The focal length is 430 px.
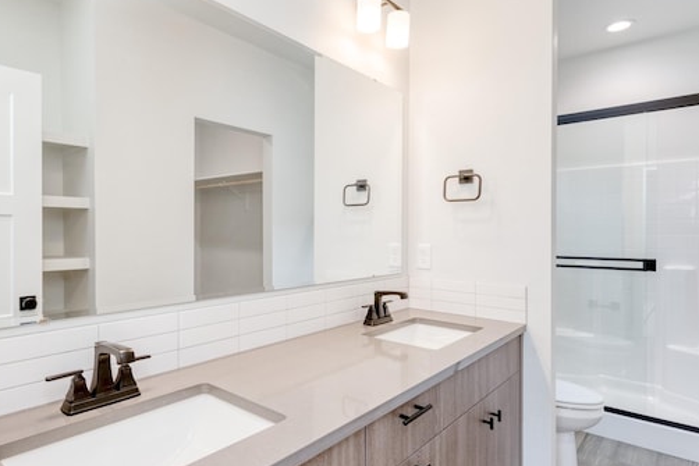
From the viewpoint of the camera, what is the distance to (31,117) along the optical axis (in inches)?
35.0

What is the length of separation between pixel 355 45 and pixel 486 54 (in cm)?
58

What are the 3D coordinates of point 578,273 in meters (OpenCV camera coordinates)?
(1.65, 0.29, 3.26)

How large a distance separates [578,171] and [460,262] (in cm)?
178

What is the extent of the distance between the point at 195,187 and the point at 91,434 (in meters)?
0.68

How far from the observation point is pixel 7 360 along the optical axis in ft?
2.72

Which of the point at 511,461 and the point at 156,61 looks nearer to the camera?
the point at 156,61

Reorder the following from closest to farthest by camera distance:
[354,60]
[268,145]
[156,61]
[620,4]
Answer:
[156,61] < [268,145] < [354,60] < [620,4]

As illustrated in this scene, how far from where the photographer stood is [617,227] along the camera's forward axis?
122 inches

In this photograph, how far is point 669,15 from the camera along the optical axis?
108 inches

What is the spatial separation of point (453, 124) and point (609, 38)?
5.89 feet

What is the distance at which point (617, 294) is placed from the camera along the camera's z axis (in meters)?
3.11

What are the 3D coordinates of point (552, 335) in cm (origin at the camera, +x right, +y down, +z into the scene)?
(81, 42, 180)

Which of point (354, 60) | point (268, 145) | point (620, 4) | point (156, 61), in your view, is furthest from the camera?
point (620, 4)

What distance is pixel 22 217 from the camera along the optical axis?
88cm

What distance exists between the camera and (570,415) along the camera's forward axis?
2.14 meters

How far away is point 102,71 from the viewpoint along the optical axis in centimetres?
102

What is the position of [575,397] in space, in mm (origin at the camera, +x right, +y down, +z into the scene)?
(1110, 811, 2213)

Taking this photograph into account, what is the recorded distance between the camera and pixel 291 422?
834 mm

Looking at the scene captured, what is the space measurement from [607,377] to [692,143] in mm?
1619

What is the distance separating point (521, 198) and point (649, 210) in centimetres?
172

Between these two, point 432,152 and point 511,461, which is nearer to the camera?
point 511,461

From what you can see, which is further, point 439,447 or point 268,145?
point 268,145
